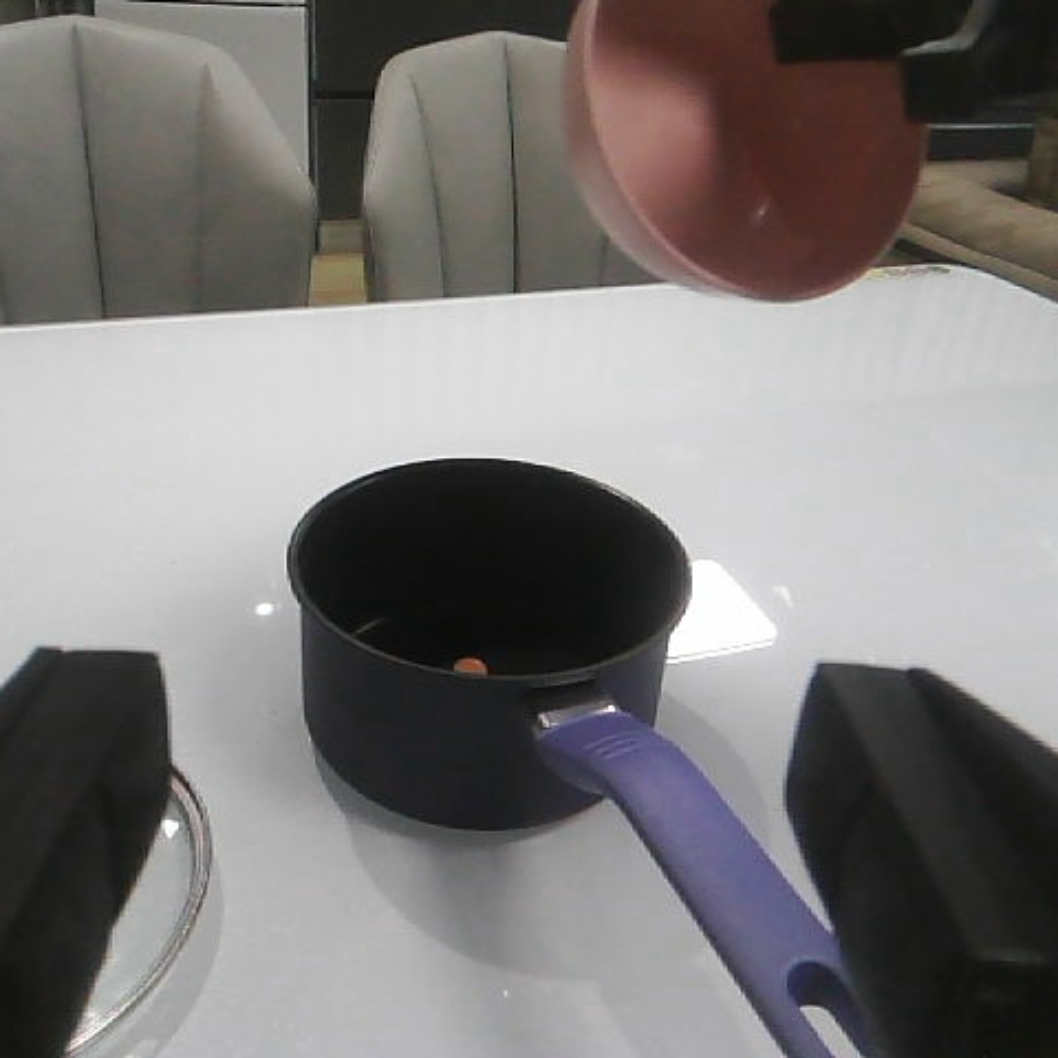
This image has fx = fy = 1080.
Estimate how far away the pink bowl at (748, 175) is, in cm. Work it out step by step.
Actual size ≈ 12.1 cm
Opposite edges: (571, 149), (924, 149)
Size in pixels = 924 − 571 = 353 px
Distance from the camera = focal length × actual size ÷ size in pixels = 1080 × 12.1 ÷ 353 = 37.0 cm
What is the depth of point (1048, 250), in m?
1.53
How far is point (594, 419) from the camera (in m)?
0.78
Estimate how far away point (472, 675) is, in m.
0.38
